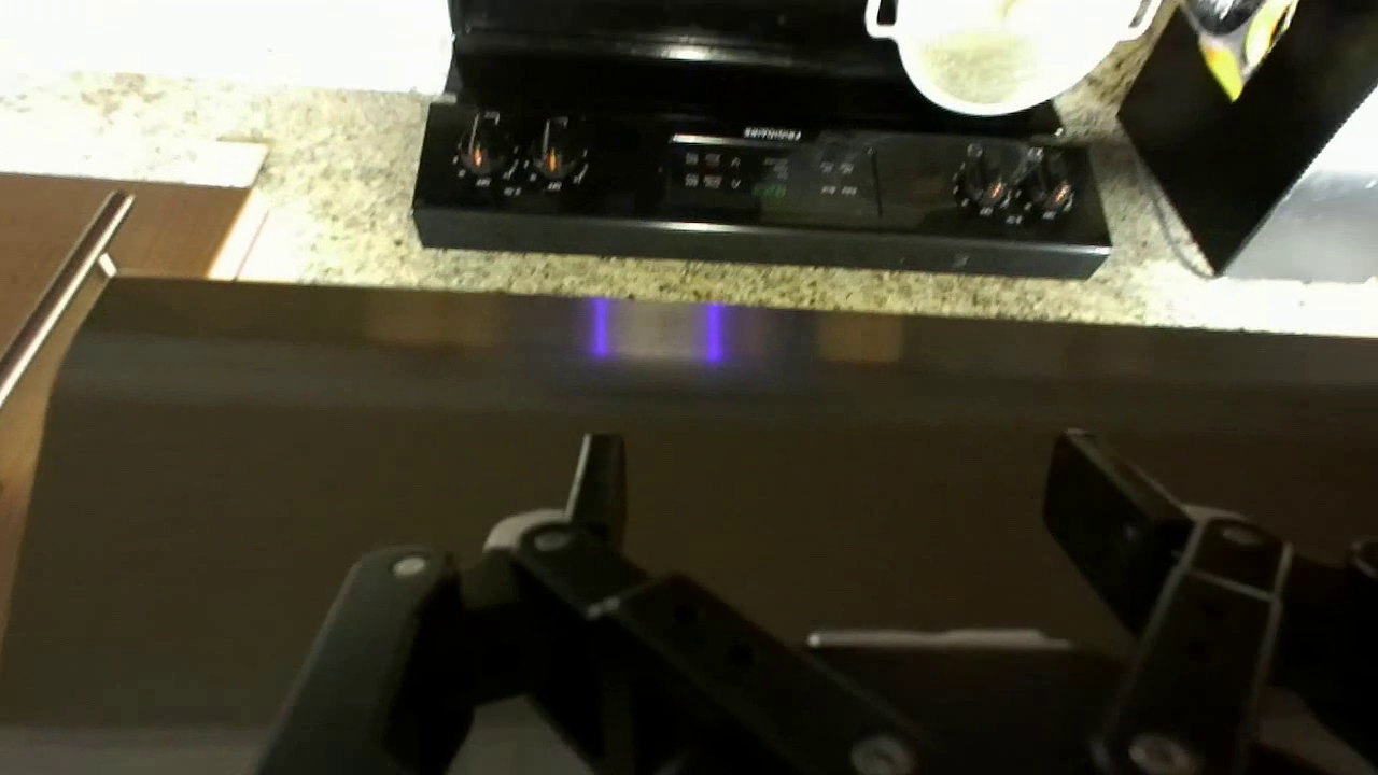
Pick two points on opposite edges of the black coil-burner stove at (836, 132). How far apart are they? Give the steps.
Real size ≈ 73.7 cm
Edge pixels: (430, 113), (1066, 144)
Apparent size = sqrt((1066 - 430)^2 + (144 - 113)^2) = 637 px
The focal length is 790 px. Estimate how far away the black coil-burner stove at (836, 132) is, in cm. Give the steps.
Distance from the camera = focal length * real size / apparent size = 790 * 73.7 / 637 = 91.4 cm
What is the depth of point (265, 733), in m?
0.29
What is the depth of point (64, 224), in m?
0.43
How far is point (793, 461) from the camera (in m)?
0.25
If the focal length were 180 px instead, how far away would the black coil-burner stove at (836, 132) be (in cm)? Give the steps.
Distance from the camera = focal length * real size / apparent size = 180 * 73.7 / 637 = 20.8 cm
